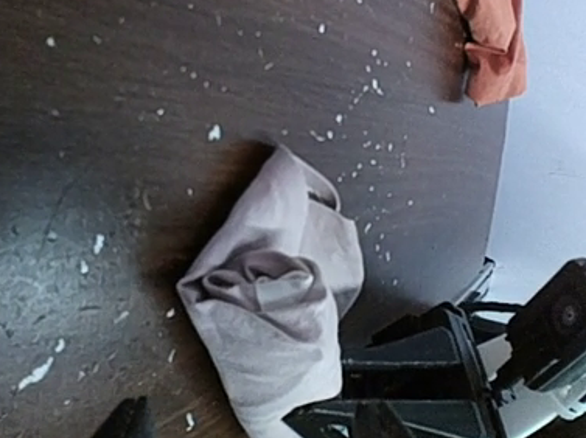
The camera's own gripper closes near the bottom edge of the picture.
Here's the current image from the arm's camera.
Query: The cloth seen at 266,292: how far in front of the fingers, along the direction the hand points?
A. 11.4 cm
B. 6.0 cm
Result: B. 6.0 cm
